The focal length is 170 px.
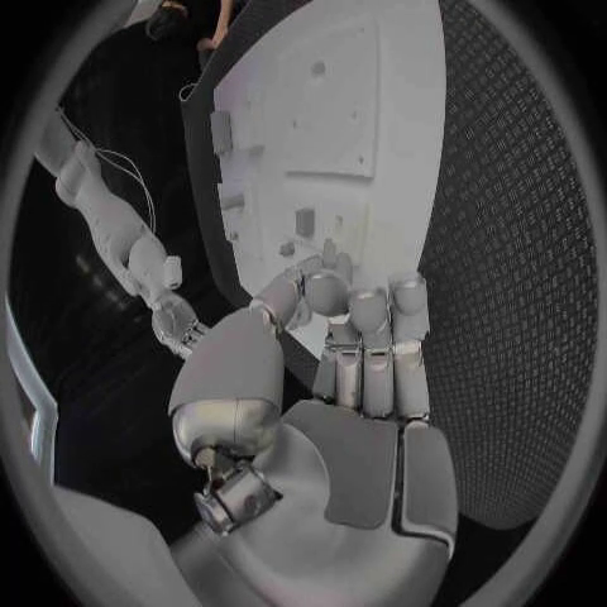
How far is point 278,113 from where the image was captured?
0.154m

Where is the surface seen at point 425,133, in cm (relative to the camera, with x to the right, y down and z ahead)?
(8.4, -9.6, 8.3)

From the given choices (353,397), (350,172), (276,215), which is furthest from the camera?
(276,215)

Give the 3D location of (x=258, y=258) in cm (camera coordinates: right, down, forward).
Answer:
(-9.0, -6.4, 31.0)

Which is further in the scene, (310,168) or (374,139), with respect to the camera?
(310,168)

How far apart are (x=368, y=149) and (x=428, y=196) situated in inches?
2.13

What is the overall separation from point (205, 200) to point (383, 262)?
50.1 centimetres

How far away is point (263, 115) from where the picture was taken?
0.170m

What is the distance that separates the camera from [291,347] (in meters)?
0.353

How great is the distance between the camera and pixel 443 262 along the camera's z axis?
11.4 centimetres

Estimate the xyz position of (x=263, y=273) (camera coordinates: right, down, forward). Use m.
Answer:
(-0.082, -0.042, 0.318)

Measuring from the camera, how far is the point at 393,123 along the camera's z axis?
0.310 ft

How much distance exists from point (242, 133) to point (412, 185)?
0.699ft

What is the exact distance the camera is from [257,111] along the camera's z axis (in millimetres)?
164

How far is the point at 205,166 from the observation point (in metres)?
0.350

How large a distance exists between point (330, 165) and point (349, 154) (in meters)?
0.021

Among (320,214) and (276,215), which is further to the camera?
(276,215)

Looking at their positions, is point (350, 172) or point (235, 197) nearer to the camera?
point (350, 172)

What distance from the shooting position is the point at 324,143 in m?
0.134

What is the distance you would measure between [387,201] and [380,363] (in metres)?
0.104

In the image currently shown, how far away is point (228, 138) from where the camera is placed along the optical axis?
0.732 feet

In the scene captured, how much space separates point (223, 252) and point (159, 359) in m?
0.935

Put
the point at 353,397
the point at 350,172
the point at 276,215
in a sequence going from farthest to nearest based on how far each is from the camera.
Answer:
the point at 276,215
the point at 350,172
the point at 353,397
